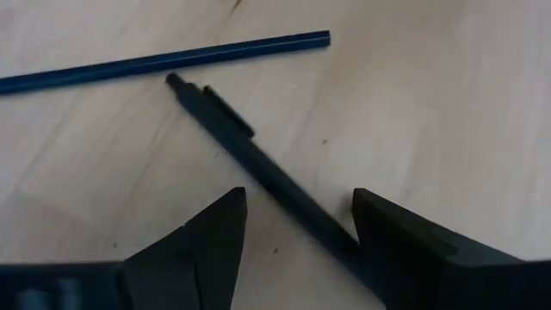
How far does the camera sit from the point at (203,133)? 109mm
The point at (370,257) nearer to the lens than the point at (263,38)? Yes
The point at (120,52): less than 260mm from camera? Yes
